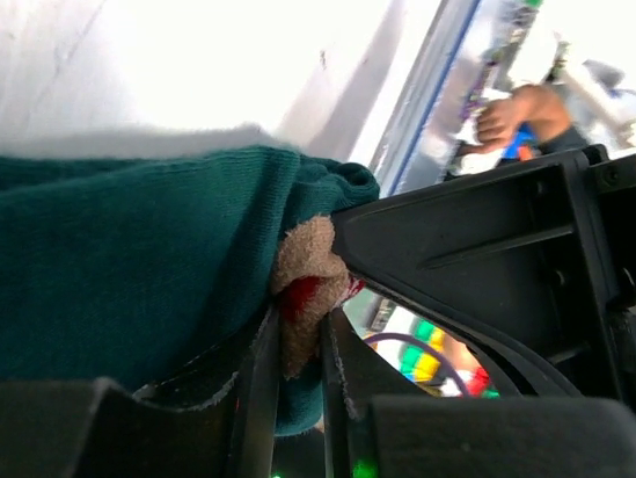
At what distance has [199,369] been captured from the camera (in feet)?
0.28

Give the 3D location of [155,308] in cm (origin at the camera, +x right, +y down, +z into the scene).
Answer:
(-3.3, 1.4, 9.2)

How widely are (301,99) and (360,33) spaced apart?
0.125 feet

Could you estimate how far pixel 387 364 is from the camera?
0.09 m

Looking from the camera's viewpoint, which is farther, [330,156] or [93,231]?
[330,156]

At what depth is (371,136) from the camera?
22.0 centimetres

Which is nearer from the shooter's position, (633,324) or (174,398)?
(174,398)

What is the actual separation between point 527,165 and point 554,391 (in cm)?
7.2

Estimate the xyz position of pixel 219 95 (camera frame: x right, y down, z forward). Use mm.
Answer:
(-20, -29, 92)

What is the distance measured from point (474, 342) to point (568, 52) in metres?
1.07

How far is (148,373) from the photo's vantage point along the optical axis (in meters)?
0.08

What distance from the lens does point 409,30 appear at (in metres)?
0.20

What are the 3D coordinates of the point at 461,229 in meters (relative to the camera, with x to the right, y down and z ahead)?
(0.046, -0.003, 0.146)

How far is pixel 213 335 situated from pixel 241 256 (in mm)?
20

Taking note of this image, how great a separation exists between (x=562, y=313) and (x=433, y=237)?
5.2 cm

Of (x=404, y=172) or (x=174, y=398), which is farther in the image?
(x=404, y=172)

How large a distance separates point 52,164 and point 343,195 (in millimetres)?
90

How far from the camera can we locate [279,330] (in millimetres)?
131

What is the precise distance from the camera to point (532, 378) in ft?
0.47

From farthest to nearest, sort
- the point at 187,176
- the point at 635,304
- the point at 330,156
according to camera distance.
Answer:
the point at 330,156, the point at 635,304, the point at 187,176

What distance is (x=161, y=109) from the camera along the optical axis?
0.08 metres

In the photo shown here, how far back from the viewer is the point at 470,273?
0.15 meters

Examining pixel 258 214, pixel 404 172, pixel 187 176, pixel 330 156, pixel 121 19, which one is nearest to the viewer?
pixel 121 19
